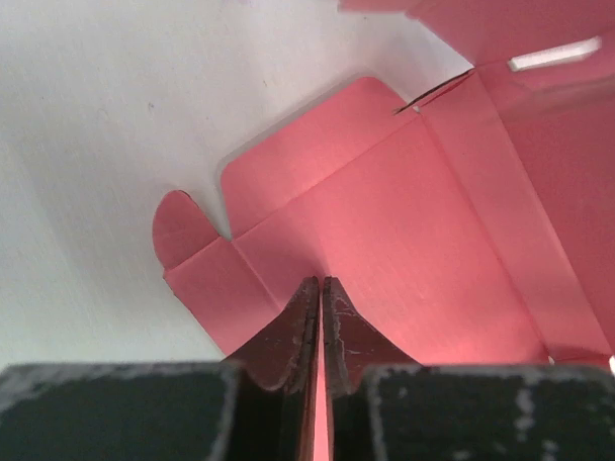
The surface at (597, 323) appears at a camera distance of 6.6 inches.
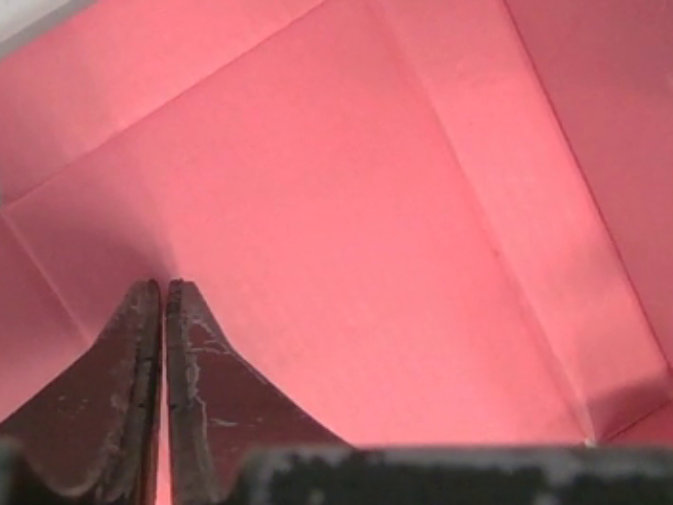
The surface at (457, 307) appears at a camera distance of 7.1 inches.
